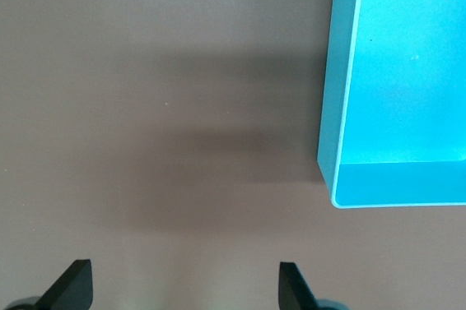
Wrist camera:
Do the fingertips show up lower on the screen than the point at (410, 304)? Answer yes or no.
no
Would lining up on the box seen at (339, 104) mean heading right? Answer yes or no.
yes
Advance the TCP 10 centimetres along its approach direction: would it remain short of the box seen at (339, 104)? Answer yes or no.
yes
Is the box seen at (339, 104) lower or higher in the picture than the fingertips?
higher
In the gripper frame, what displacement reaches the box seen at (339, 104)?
right 15.8 centimetres / up 9.3 centimetres / forward 20.1 centimetres
